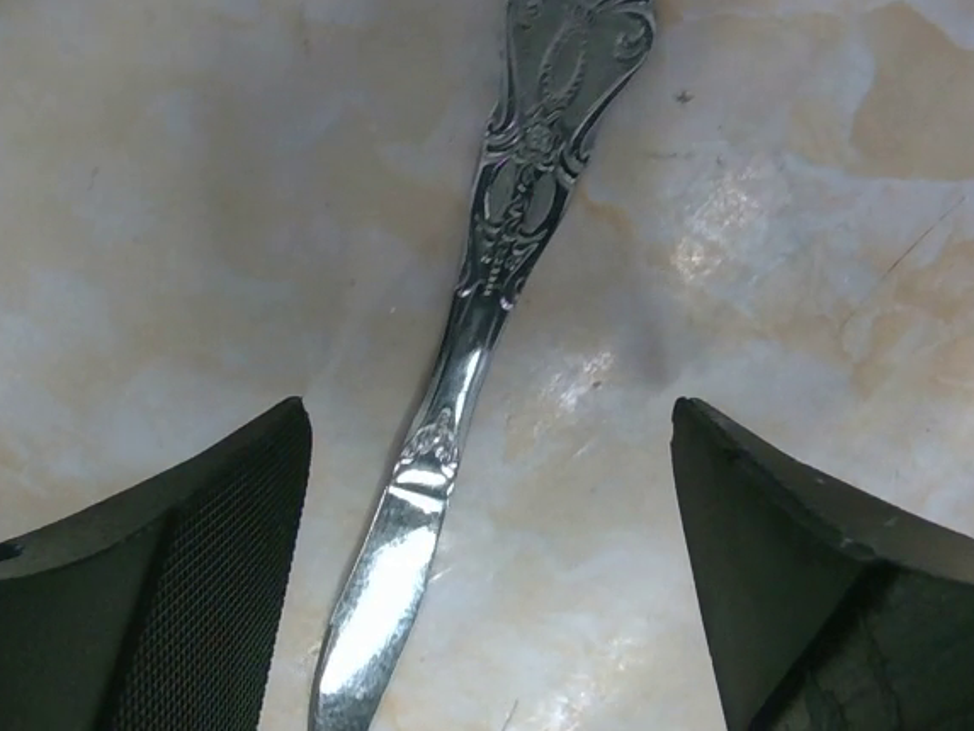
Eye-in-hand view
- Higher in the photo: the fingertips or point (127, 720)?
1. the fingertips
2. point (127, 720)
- 1
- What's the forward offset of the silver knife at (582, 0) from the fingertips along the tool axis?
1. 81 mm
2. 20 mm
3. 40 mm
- 3
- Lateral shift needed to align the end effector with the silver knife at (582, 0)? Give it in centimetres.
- Right: 1.5 cm
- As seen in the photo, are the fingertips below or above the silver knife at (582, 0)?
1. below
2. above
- 1
